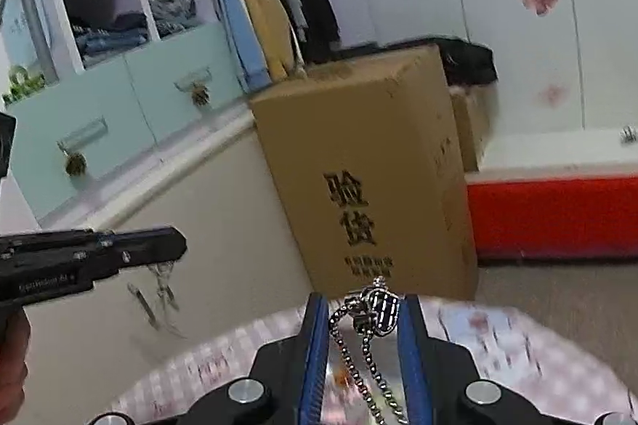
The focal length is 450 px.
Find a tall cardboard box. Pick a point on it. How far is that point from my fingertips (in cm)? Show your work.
Where the fingertips would meet: at (363, 320), depth ≈ 12.9 cm
Tall cardboard box: at (360, 140), depth ≈ 105.5 cm
Forward = object depth - fingertip depth = 105.5 - 12.9 = 92.6 cm
Right of the fingertips ≈ -0.1 cm
Down from the fingertips ≈ -16.8 cm
Distance = √(forward² + right² + down²) = √(92.6² + (-0.1)² + (-16.8)²) = 94.1 cm
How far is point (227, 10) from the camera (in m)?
1.18
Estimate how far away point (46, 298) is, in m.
0.17
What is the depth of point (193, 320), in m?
0.98
